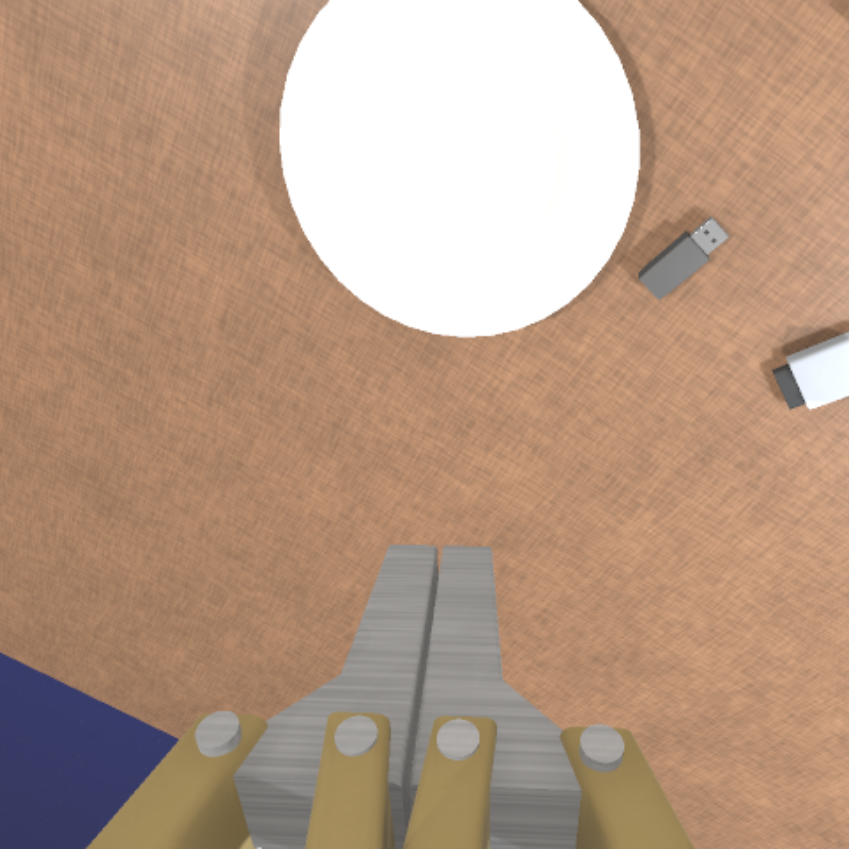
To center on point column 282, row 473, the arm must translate left.
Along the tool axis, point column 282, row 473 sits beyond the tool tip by 28.1 centimeters.
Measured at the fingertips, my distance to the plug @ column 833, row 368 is 28.7 centimeters.
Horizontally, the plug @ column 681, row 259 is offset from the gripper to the right.
